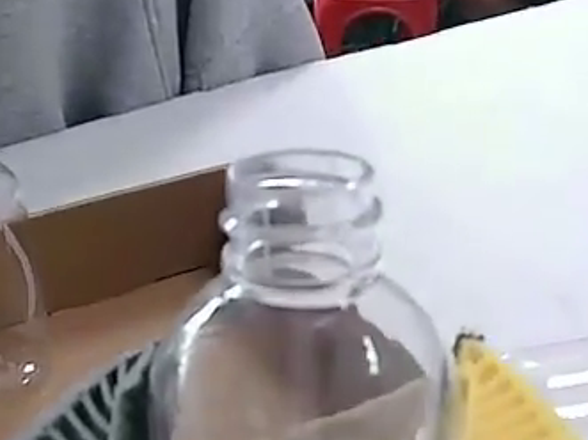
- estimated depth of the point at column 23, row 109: 48.3 centimeters
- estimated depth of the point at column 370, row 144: 47.5 centimeters
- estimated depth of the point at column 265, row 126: 49.8 centimeters
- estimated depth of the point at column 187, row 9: 52.8 centimeters
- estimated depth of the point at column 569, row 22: 61.0 centimeters
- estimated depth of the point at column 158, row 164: 46.4 centimeters
